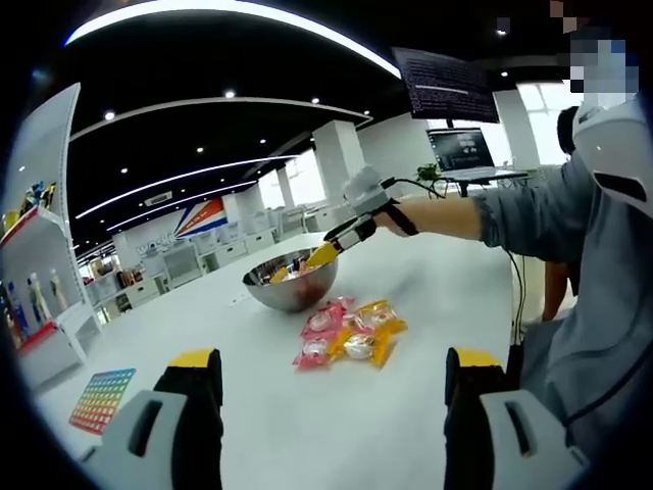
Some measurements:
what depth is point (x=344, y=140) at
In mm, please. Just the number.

4252

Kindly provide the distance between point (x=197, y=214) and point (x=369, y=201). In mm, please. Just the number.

7177

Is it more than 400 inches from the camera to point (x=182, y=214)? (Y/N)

N

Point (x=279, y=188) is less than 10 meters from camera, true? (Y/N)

Y

